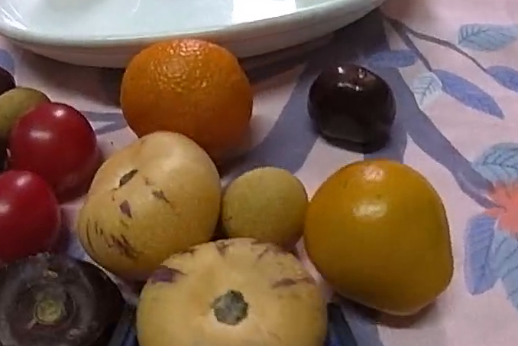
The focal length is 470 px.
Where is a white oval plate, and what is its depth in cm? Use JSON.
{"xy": [27, 11], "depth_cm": 23.7}
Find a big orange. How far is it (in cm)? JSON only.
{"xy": [184, 98], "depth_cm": 14.1}
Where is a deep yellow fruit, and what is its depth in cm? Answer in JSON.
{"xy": [379, 236], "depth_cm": 10.6}
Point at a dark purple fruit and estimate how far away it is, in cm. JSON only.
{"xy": [46, 308], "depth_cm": 11.5}
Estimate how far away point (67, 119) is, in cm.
15.4
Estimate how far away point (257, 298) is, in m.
0.102
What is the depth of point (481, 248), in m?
0.134
